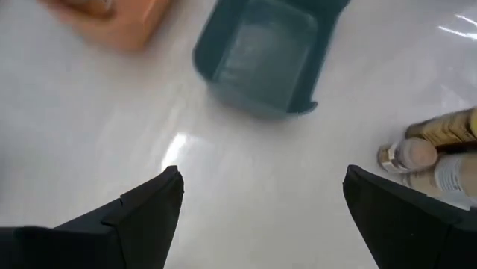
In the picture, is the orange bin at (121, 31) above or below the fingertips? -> above
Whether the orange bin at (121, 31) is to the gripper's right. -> no
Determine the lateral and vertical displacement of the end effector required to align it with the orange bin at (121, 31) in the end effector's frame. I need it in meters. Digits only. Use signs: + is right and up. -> [-0.143, 0.075]
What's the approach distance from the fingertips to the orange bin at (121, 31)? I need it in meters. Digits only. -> 0.193
